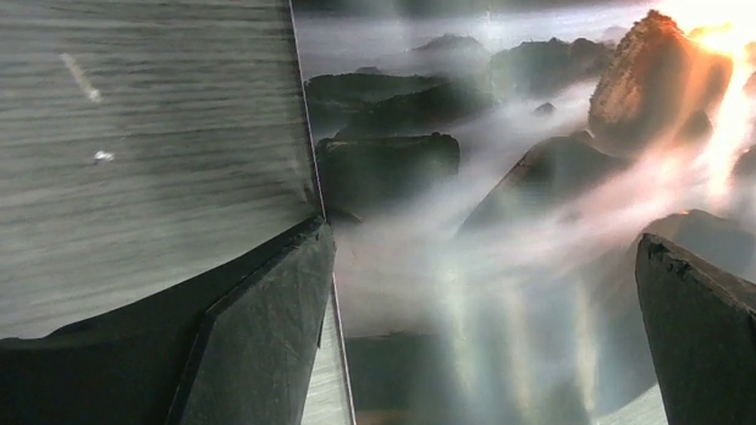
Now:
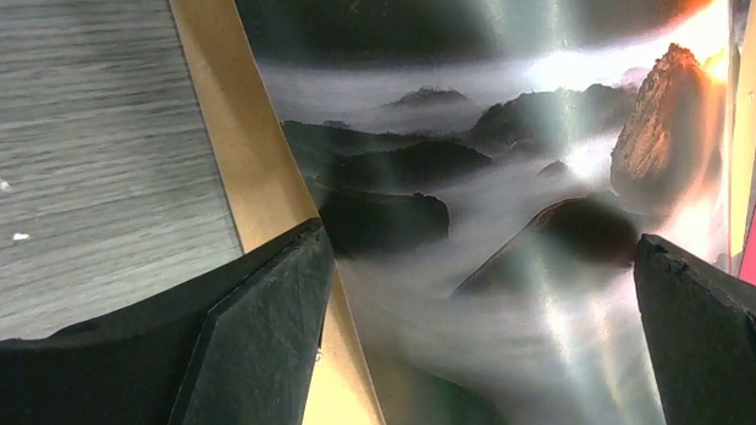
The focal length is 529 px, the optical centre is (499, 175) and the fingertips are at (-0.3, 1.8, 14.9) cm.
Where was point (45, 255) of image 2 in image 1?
[126, 180]
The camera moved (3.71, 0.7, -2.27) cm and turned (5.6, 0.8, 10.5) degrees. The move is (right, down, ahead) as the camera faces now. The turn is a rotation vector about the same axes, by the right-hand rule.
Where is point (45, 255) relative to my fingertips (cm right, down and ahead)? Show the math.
Same point in image 1: (126, 180)
Lens distortion: small
Without the rotation = (126, 180) rotated by (-5.6, -0.8, -10.5) degrees = (122, 302)
Shift in x = 122 - 45 = 77 px
Pixels from centre = 122 - 499 = -377 px
Depth = (focal length * move right - pixels from centre * move ahead) / shift = (529 * 3.71 - (-377) * (-2.27)) / 77 = (1962.59 - 855.79) / 77 = 1106.8 / 77 = 14.4 cm
Right of the camera = (x - centre x) * depth / focal length = (45 - 499) * 14.4 / 529 = -12.4 cm
Down from the camera = (y - centre y) * depth / focal length = (255 - 175) * 14.4 / 529 = 2.2 cm
From the fingertips = (right, down, depth) - fingertips = (-12.4, 2.2, 14.4) - (-0.3, 1.8, 14.9) = (-12.1, 0.4, -0.5) cm
Between the fingers? no
